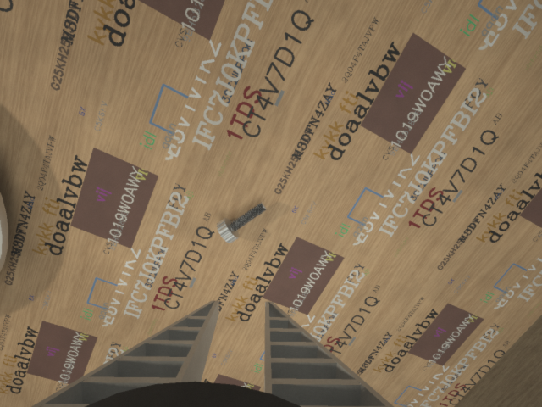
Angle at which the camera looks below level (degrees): 72°
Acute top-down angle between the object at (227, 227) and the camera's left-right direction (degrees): 35°
